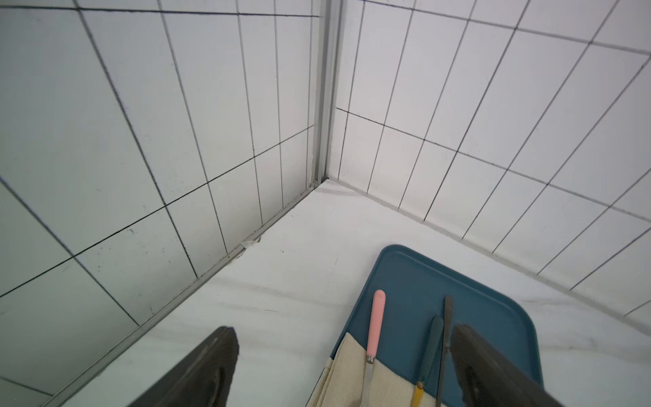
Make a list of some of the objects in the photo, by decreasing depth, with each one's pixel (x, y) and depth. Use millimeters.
1. blue tray: [415, 286]; 350 mm
2. pink handled tool: [379, 302]; 306 mm
3. beige cloth: [340, 384]; 238 mm

